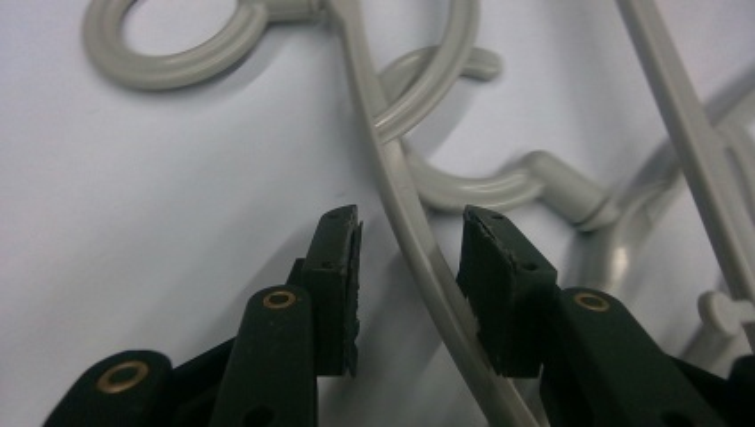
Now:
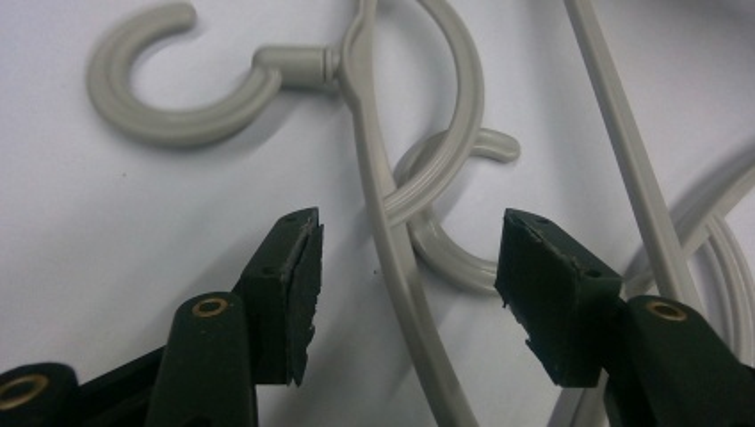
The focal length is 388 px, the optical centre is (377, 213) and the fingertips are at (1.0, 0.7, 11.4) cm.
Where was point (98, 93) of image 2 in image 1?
[95, 49]
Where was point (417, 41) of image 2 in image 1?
out of view
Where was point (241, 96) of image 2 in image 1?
[228, 35]
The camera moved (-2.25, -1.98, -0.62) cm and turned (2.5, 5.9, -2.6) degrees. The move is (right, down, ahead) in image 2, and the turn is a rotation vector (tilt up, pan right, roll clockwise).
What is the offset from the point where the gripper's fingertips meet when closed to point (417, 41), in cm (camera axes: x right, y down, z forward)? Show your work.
Match in image 1: out of view, so can't triangulate
Depth by eye ≈ 17.1 cm
Right of the camera = (x − centre x) × depth / focal length = (417 − 377) × 17.1 / 388 = 1.8 cm
Down from the camera = (y − centre y) × depth / focal length = (41 − 213) × 17.1 / 388 = -7.6 cm
From the fingertips = (right, down, depth) − fingertips = (1.8, -7.6, 17.1) − (1.0, 0.7, 11.4) = (0.8, -8.3, 5.7) cm
If I closed now, would that point be between the fingertips? no
